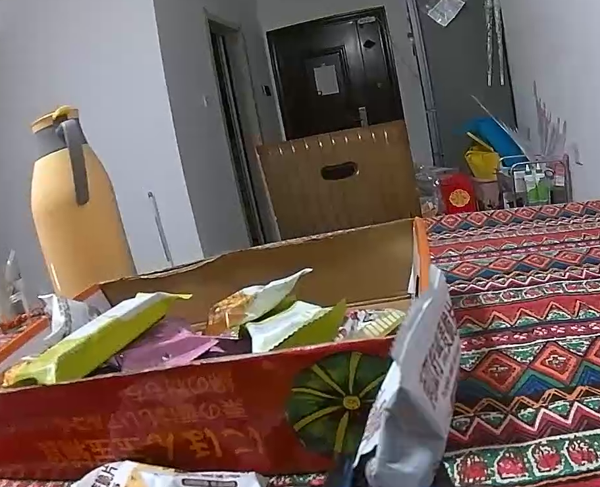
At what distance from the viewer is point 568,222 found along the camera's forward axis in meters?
0.56

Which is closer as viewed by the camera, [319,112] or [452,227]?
[452,227]

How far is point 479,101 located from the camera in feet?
9.41

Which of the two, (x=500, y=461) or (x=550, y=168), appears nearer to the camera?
(x=500, y=461)

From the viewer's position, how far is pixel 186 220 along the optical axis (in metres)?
3.00

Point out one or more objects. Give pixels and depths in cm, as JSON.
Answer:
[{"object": "silver-white snack packet", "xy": [413, 394], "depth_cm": 10.2}, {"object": "red cardboard box", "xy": [136, 420], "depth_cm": 22.8}]

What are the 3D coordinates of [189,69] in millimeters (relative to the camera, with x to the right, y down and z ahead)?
(-778, -1206, 3161)

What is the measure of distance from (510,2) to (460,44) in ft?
1.61

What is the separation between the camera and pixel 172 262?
3.08 metres

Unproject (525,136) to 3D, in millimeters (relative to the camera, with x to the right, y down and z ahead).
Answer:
(1269, -677, 2617)

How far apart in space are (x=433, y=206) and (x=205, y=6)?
2.68m

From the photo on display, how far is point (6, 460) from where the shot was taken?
0.27 meters

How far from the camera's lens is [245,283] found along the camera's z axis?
0.45m

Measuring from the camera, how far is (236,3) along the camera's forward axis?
413.1 centimetres

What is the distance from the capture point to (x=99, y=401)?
0.23 meters

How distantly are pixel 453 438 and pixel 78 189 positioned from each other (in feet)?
2.03

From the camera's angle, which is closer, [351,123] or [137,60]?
[137,60]

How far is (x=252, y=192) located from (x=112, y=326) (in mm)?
3743
